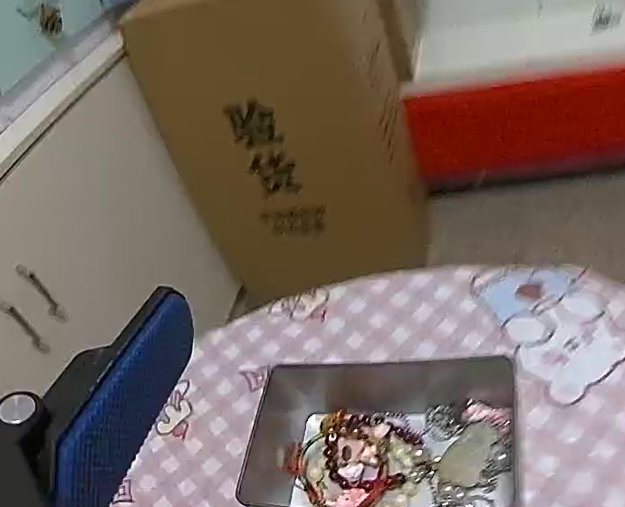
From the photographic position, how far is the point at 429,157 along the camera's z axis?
141.9 cm

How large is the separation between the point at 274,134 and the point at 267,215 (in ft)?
0.707

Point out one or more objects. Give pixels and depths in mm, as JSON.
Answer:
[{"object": "metal tin", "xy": [384, 451], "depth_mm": 333}]

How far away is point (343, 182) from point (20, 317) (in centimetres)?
66.8

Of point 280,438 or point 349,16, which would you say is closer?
point 280,438

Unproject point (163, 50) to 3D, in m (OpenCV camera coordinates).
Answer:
(-0.290, -0.363, 0.974)

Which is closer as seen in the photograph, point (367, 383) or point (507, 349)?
point (367, 383)

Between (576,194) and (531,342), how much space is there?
1.188m

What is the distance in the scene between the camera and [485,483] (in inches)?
11.83

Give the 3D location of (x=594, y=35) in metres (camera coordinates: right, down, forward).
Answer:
(0.715, -0.542, 1.215)

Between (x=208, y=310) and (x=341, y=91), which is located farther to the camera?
(x=208, y=310)

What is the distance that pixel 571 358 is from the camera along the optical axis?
33.5 centimetres

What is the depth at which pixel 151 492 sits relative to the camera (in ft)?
1.223

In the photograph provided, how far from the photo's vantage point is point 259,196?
1.183 meters

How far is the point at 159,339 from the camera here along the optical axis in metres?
0.106

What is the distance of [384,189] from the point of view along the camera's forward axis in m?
1.114

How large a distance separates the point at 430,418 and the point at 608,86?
114.9 cm

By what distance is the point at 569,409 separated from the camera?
1.026 ft
